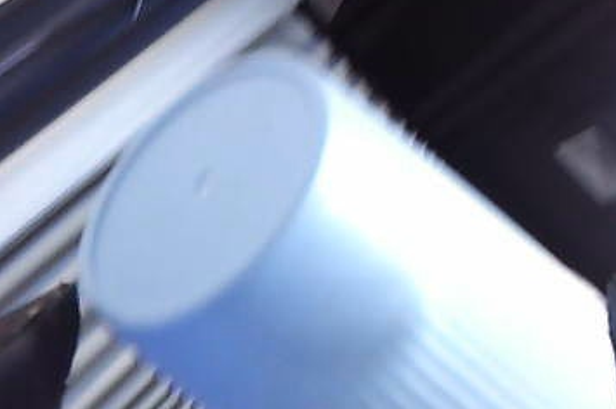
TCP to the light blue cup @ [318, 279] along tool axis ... 1.1 cm
